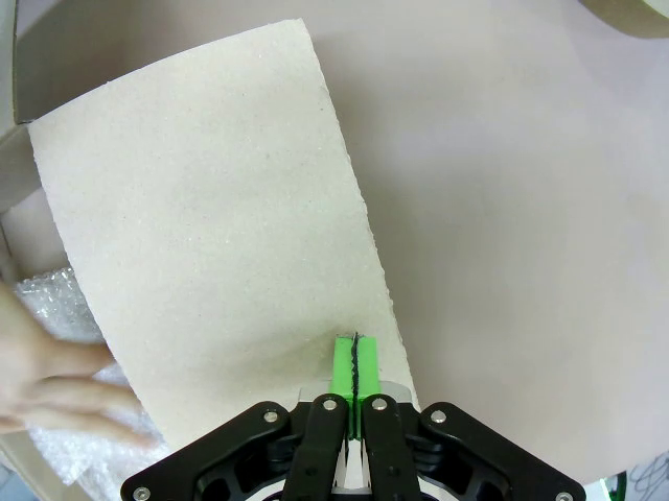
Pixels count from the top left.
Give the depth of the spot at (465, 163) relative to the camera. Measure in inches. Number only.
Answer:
7.8
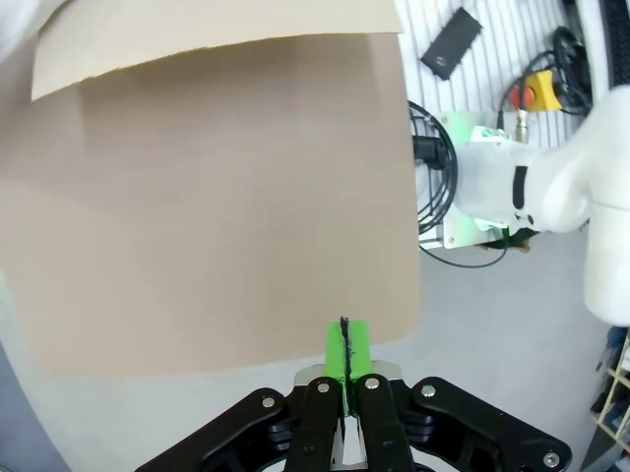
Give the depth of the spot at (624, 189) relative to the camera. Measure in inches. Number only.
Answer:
10.2
